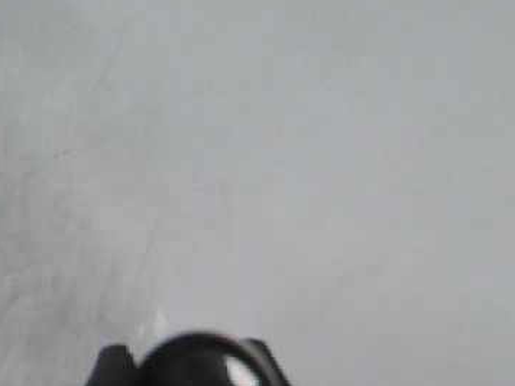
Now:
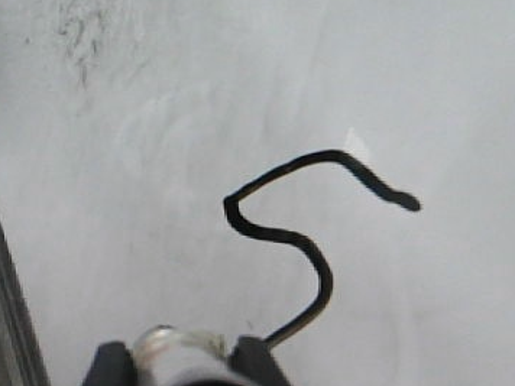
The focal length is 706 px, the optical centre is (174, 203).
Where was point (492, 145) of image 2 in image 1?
[277, 344]
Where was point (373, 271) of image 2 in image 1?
out of view
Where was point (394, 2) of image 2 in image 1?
[207, 222]
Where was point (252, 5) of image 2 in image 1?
[95, 207]
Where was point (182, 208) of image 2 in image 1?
[18, 381]
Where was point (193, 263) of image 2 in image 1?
out of view
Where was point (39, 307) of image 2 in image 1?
out of view
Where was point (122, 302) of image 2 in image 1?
out of view
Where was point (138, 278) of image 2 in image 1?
out of view
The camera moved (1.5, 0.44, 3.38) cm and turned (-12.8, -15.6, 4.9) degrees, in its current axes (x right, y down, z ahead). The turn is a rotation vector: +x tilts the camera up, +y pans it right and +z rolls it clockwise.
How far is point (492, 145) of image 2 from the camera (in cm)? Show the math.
In image 1: (277, 344)
Lens distortion: small
With the camera's turn undone = (277, 344) rotated by (12.8, 15.6, -4.9) degrees = (489, 170)
Disparity in y = 170 - 145 = 25 px
Pixels from centre = 170 - 203 = -33 px
Depth = (focal length * move down - pixels from centre * move ahead) / disparity = (706 * 0.44 - (-33) * 3.38) / 25 = (310.64 - (-111.54)) / 25 = 422.18 / 25 = 16.9 cm
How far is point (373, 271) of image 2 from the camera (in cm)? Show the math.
In image 1: out of view, so can't triangulate
Depth ~ 18.8 cm
